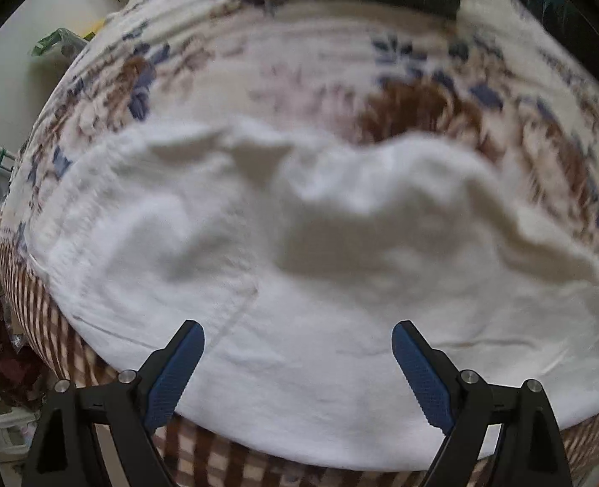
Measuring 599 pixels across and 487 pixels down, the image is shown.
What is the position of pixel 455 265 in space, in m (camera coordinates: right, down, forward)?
(0.120, 0.016, 0.170)

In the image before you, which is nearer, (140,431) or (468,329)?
(140,431)

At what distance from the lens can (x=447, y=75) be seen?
0.20 meters

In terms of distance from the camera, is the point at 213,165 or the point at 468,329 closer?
the point at 468,329

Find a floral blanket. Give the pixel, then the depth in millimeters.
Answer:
[421,103], 191 millimeters

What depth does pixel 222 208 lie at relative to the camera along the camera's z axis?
20.8cm

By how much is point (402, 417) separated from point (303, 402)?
77mm

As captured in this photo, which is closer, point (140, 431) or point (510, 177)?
point (140, 431)

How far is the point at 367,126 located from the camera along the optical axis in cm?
19.8

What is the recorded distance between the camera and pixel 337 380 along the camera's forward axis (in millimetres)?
159

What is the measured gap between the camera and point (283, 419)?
0.521ft

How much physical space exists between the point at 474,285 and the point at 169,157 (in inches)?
11.87

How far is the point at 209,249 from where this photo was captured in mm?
197

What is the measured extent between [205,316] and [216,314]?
1.1cm

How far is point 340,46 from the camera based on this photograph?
0.22 meters

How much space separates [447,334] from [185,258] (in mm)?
214

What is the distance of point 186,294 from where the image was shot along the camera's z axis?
0.620 feet

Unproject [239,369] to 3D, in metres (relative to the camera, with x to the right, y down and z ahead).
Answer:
(-0.045, 0.094, 0.173)
